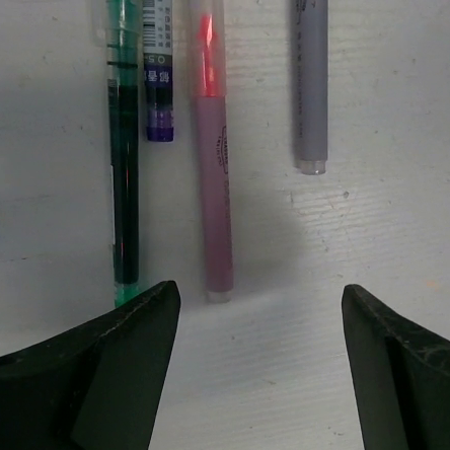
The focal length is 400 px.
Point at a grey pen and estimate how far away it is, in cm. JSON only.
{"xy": [310, 91], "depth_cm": 14.5}
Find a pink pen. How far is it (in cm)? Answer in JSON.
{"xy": [215, 182], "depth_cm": 14.8}
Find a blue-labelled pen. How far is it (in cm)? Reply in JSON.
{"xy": [157, 81], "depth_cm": 13.2}
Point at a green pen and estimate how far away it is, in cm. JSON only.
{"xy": [124, 203], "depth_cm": 14.4}
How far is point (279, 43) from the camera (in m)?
0.143
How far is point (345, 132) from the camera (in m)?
0.161
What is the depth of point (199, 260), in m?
0.166
